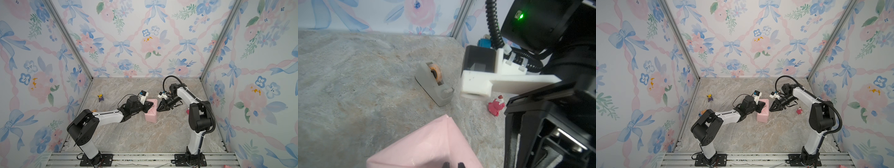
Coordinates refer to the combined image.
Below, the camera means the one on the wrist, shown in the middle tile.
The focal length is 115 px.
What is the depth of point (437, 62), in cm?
41.7
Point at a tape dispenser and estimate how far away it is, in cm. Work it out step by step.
Pixel: (435, 85)
Endpoints: (425, 91), (442, 75)
Apparent size = sqrt((442 - 425)^2 + (91 - 75)^2) = 23 px
Real size ≈ 6.0 cm
Depth = focal length * real size / apparent size = 115 * 6.0 / 23 = 30.0 cm
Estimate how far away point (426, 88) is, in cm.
30.9
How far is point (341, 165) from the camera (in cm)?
16.5
